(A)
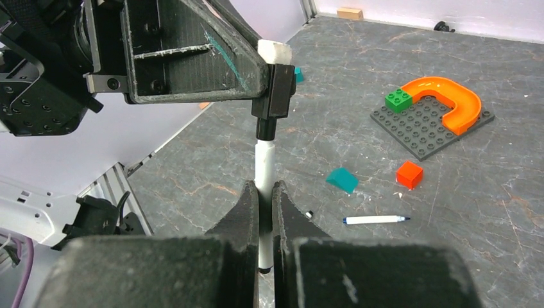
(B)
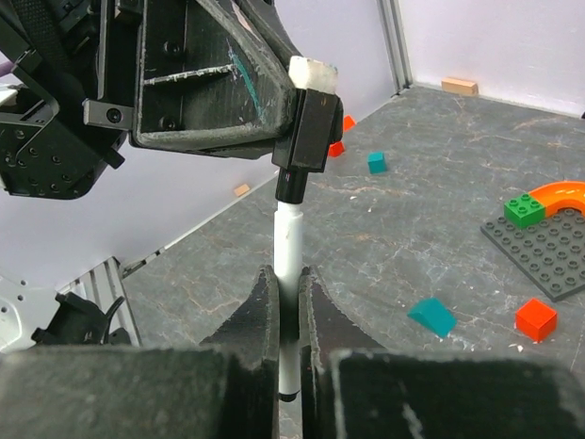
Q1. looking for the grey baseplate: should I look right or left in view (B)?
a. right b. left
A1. a

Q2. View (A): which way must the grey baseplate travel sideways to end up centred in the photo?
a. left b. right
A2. a

